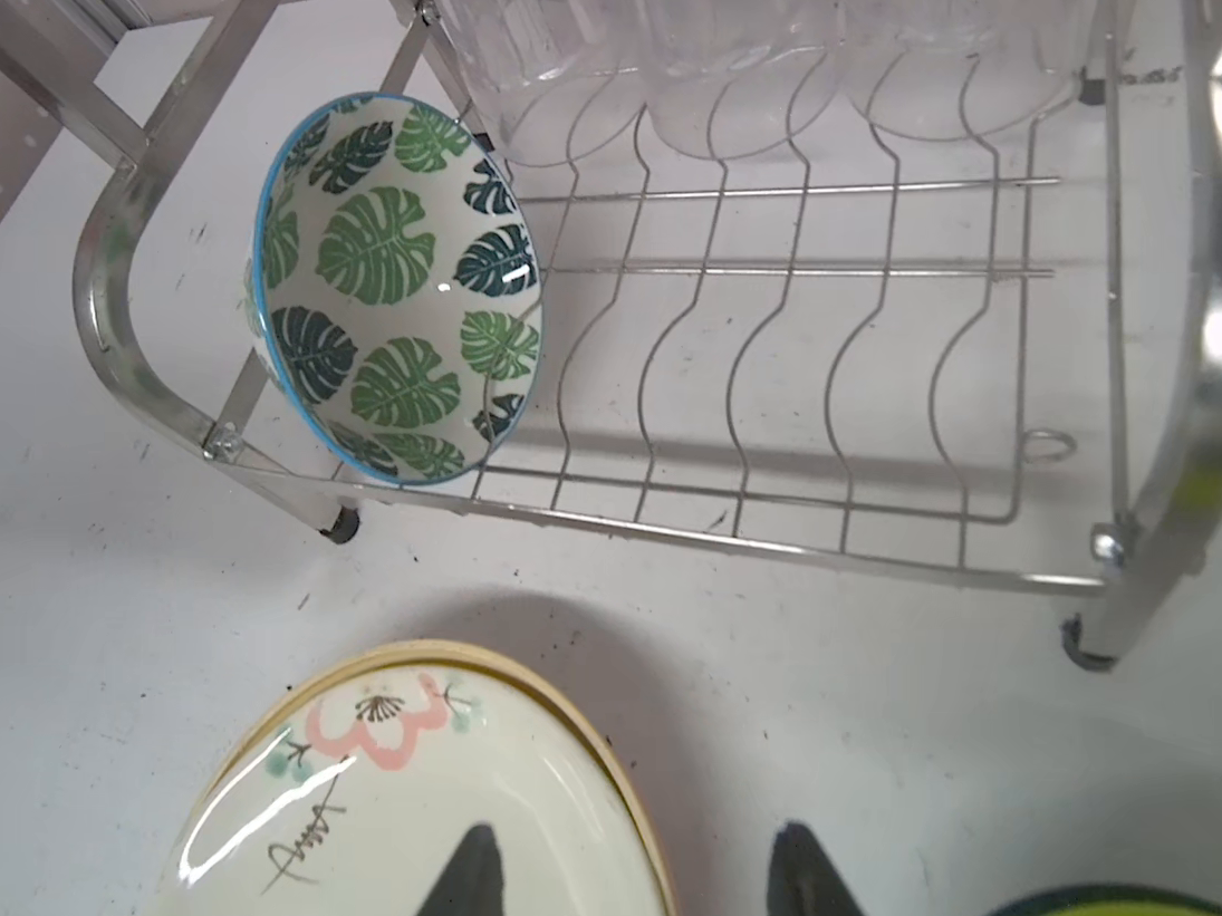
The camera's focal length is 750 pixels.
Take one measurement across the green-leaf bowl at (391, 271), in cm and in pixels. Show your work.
True size ≈ 12.4 cm
Edges: (394, 95), (394, 482)
Apparent size = 482 − 95 = 387 px
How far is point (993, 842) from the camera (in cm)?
22.9
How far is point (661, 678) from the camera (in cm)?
28.0
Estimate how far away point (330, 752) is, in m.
0.27
